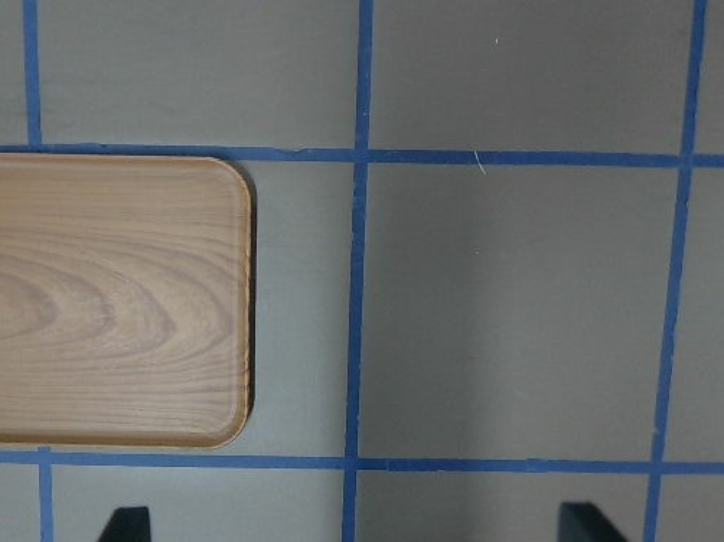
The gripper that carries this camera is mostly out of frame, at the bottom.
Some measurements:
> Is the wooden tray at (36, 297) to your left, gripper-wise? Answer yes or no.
yes
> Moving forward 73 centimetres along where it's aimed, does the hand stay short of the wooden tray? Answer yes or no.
no
